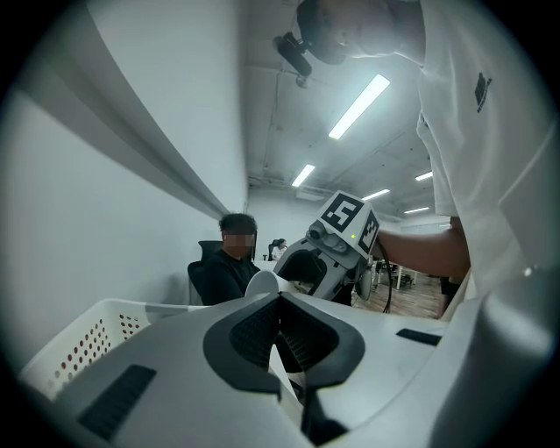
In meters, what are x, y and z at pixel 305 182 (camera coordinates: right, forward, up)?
(0.883, 4.463, 1.440)

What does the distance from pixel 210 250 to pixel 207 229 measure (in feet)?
2.453

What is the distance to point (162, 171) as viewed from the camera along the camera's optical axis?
1.951 feet

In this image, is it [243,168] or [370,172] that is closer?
[243,168]

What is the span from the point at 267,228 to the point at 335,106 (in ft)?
12.072

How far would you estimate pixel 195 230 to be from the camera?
117.4 centimetres

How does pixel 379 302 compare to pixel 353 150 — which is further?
pixel 353 150

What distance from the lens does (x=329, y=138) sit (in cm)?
252.3

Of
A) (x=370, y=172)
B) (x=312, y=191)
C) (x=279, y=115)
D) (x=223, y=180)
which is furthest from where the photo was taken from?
(x=312, y=191)

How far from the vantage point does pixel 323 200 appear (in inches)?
195.81

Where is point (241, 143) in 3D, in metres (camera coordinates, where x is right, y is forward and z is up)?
(-0.688, 2.113, 1.441)

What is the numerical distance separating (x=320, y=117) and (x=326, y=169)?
6.116ft

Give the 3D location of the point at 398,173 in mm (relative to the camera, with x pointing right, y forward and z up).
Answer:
(3683, 3170, 1606)

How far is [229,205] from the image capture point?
6.185 ft

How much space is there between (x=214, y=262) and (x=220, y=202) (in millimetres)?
955

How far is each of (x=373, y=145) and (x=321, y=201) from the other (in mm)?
2859

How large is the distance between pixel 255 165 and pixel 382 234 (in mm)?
3827

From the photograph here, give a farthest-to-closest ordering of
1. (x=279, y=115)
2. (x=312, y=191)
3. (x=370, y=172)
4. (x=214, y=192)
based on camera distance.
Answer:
(x=312, y=191)
(x=370, y=172)
(x=279, y=115)
(x=214, y=192)

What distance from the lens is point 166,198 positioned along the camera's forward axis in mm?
674

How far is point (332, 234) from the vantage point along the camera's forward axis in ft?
0.640

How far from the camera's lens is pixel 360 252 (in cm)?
16.1

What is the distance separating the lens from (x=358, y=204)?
0.164m

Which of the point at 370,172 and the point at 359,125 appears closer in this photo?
the point at 359,125
